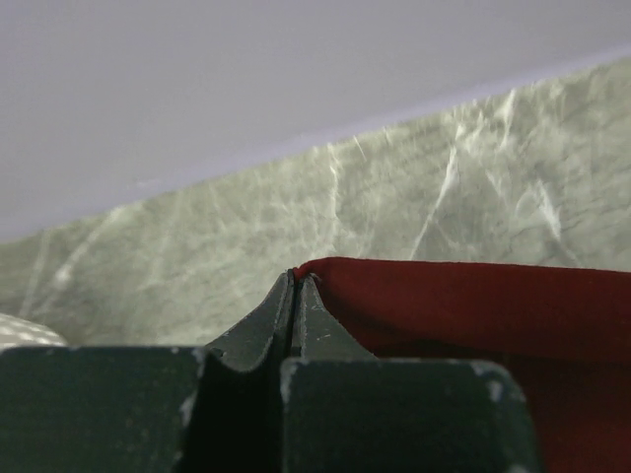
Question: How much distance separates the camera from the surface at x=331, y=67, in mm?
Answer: Around 238 mm.

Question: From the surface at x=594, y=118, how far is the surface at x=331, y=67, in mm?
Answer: Estimated: 146 mm.

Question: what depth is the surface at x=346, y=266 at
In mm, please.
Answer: 158 mm from the camera.

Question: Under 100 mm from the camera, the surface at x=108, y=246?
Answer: No.

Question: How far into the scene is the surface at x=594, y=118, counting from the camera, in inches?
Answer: Roughly 7.7 in.

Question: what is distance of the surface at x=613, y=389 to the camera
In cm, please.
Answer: Roughly 15.8 cm from the viewpoint.

